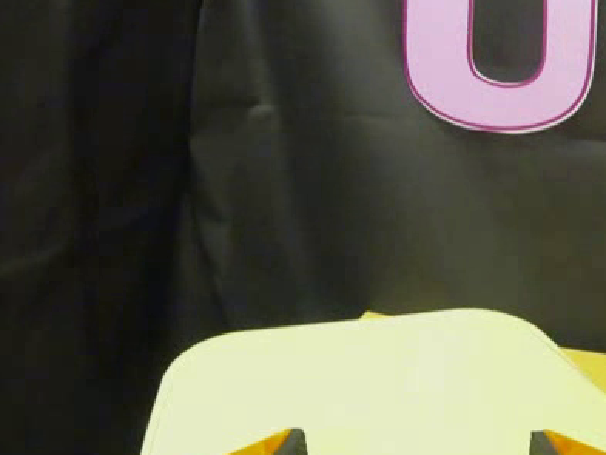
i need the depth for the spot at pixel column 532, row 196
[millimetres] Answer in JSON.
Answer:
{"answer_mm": 611}
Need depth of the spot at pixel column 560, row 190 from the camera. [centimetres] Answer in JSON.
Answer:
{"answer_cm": 58.5}
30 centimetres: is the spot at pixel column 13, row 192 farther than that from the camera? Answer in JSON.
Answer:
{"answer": true}
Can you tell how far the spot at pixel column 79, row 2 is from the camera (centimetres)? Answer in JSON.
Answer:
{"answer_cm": 53.5}
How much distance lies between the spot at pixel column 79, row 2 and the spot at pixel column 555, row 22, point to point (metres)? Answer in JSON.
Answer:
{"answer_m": 0.622}
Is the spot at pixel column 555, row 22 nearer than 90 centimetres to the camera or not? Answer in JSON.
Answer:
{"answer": true}
